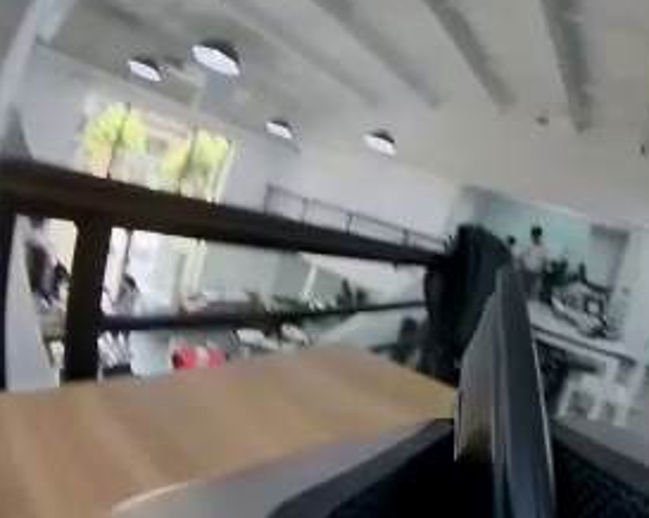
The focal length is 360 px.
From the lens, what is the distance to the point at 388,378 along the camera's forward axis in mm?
755

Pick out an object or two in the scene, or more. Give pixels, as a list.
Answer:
- calculator (507,407)

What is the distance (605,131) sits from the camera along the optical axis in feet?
14.11

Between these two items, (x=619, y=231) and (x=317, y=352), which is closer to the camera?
(x=317, y=352)

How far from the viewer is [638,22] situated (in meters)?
2.02

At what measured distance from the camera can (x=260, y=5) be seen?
5076 millimetres

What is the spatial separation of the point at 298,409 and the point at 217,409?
0.401 ft

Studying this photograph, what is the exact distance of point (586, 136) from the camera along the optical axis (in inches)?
178.07

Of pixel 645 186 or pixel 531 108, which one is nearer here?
pixel 645 186

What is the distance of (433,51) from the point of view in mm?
4764

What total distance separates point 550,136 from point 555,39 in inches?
99.16

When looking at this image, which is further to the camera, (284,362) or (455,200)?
(455,200)

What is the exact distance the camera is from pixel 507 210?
5390 mm

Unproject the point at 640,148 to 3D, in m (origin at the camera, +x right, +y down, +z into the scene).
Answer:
(4.641, -1.793, 3.873)

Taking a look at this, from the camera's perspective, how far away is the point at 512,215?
17.500ft

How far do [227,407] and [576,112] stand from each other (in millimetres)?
5658

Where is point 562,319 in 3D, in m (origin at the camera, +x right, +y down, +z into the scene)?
(1.479, 0.419, 1.940)

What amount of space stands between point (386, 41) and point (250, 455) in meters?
5.92
